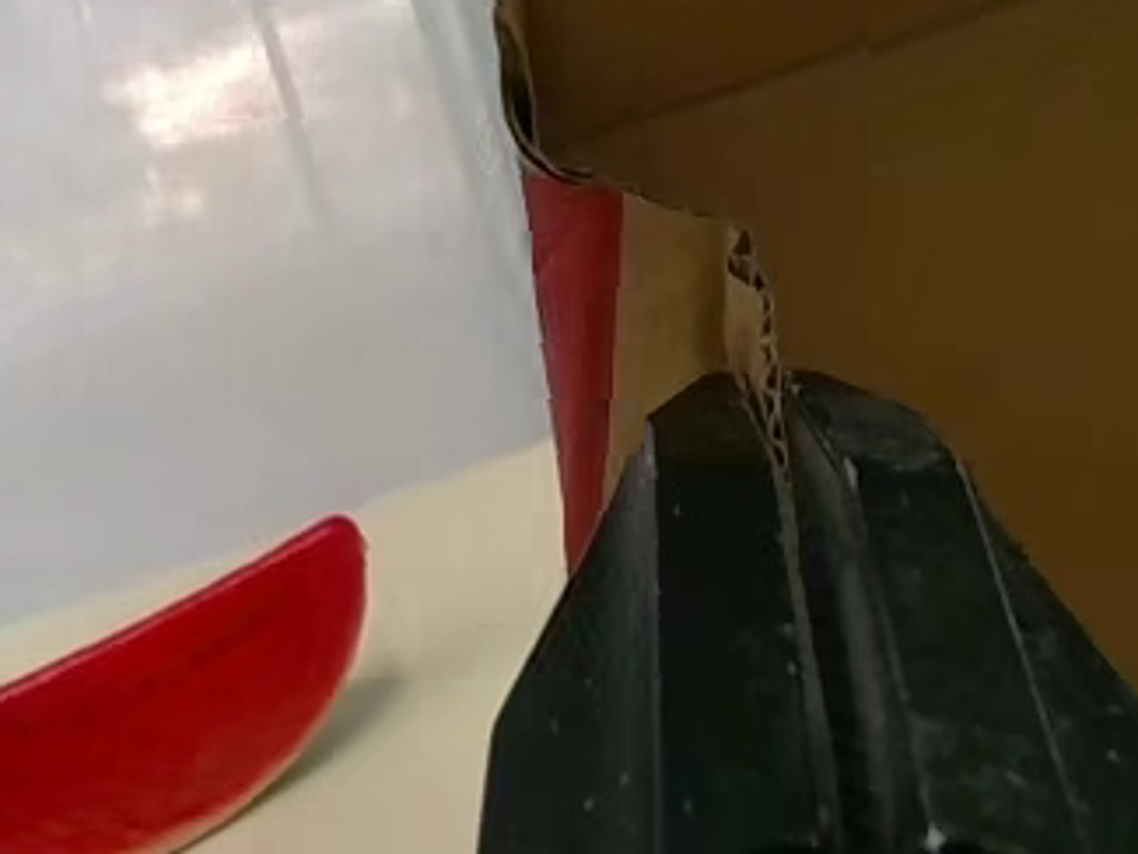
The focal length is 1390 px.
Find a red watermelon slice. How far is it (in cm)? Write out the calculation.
Position in the image: (110, 757)
Endpoints: (103, 643), (198, 834)
Apparent span = sqrt((198 - 103)^2 + (834 - 643)^2) = 213 px
True span ≈ 6.2 cm
Depth = focal length * true span / apparent span = 1390 * 6.2 / 213 = 40.5 cm
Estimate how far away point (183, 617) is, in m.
0.400
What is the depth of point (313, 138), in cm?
75.9
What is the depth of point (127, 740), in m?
0.389
